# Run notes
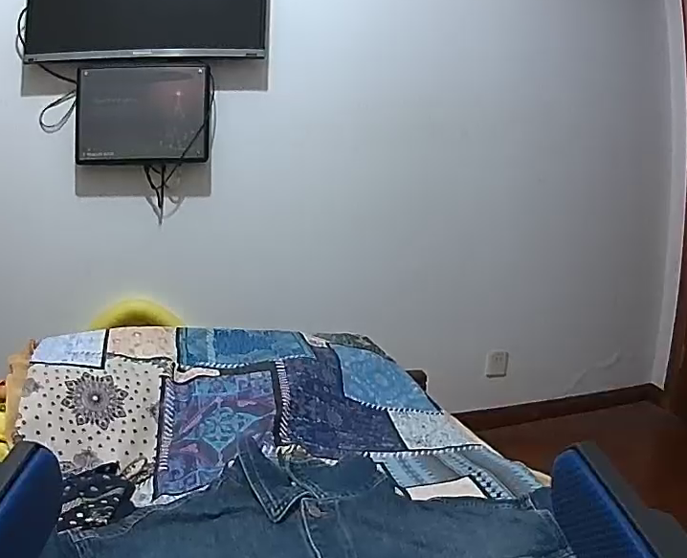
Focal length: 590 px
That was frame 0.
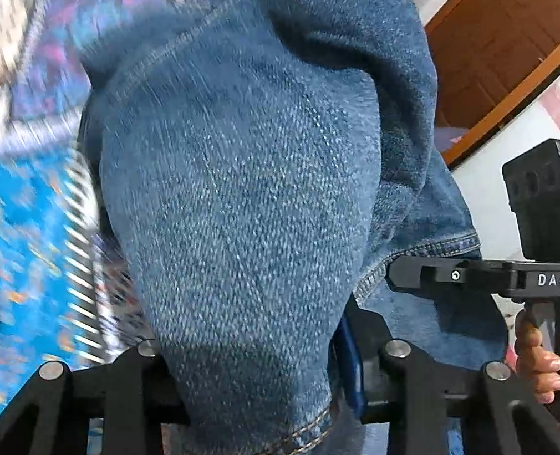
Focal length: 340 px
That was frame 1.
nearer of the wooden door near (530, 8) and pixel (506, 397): Pixel (506, 397)
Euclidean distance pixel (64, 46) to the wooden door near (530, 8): 2.06 metres
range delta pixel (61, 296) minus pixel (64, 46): -0.11 metres
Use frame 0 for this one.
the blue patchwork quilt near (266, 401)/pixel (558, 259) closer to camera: The blue patchwork quilt near (266, 401)
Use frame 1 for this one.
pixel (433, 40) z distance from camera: 1.70 metres
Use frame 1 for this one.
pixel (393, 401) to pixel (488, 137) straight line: 1.30 metres
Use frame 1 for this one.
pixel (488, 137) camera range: 1.07 metres
